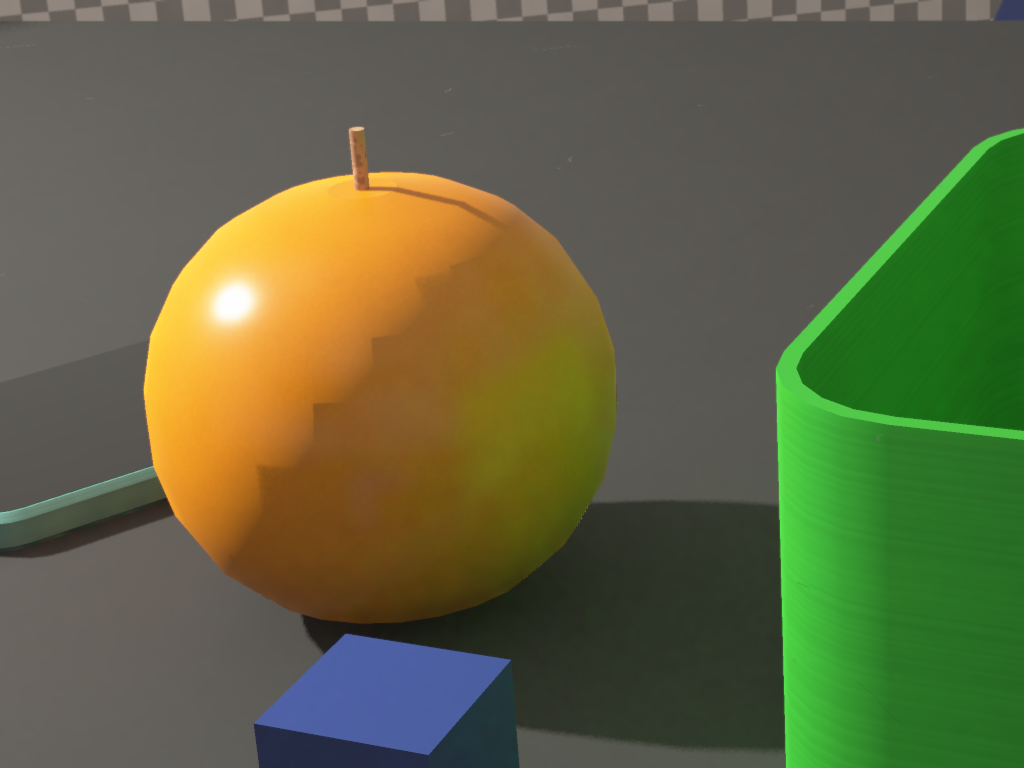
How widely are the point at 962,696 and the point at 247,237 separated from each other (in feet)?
0.47

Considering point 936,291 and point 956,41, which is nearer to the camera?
point 936,291

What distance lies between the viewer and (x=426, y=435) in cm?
34.0

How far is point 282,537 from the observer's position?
0.35 meters

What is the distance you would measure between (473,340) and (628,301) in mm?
186

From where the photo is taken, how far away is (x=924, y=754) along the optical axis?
0.943ft

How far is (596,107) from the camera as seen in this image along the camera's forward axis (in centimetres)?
69.6

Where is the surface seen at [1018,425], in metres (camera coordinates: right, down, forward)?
(0.094, 0.008, 0.409)

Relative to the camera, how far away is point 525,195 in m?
0.61

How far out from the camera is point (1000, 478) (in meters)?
0.27

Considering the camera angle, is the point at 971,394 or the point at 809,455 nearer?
the point at 809,455

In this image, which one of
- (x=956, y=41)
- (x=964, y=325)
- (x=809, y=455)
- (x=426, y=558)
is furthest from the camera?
(x=956, y=41)

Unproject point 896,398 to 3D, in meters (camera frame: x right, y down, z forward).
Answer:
(0.060, 0.002, 0.343)

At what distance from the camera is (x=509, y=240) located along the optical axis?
0.36 metres

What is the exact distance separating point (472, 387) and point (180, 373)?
0.05m

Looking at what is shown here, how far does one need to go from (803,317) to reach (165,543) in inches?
6.58

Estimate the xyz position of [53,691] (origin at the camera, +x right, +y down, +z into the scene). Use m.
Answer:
(-0.077, 0.051, 0.366)

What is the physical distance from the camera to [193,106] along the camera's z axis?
73.4 cm

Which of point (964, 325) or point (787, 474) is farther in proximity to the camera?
point (964, 325)

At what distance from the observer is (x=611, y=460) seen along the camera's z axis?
439 mm

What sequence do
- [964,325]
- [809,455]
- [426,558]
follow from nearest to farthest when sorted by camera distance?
[809,455], [426,558], [964,325]

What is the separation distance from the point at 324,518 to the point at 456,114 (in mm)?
373

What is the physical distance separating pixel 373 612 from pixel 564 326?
5.7 cm
